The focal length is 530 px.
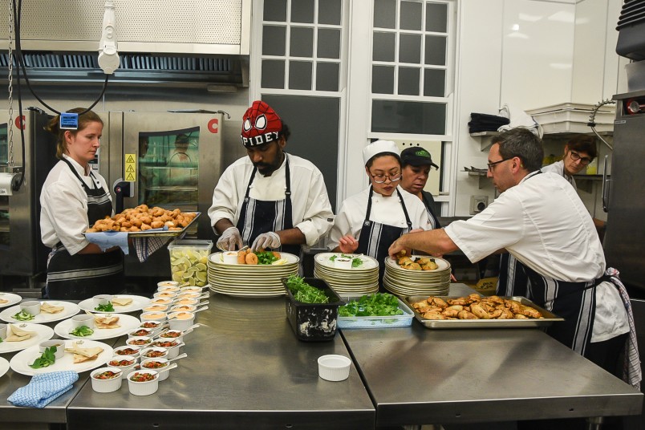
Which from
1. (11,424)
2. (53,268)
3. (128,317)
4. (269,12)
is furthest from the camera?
(269,12)

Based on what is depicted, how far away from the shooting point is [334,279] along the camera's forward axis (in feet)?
7.94

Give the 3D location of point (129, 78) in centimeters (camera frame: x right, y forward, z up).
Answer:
(-169, 468, 120)

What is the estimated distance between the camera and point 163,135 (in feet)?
13.6

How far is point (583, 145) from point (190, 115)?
3.22 m

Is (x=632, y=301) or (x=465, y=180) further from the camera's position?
(x=465, y=180)

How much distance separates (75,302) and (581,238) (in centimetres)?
225

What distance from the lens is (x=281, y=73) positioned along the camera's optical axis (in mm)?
5055

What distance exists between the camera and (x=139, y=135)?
4.13 meters

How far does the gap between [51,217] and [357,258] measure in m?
1.66

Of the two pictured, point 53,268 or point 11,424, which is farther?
point 53,268

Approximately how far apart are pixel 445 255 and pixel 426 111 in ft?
4.76

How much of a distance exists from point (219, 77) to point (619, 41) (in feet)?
10.1

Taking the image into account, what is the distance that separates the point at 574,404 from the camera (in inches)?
61.7

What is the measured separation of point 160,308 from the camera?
2.11 meters

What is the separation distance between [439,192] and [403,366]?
12.0 feet

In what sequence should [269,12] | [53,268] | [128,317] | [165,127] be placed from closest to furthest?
[128,317], [53,268], [165,127], [269,12]

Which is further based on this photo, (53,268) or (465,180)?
(465,180)

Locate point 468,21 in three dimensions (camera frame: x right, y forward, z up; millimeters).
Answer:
(1391, 5082, 1841)

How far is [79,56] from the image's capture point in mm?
4414

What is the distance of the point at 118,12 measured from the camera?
3.84 metres

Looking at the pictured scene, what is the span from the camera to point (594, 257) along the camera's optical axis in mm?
2410

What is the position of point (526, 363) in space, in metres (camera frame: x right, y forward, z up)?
(0.68, 1.79, -0.50)
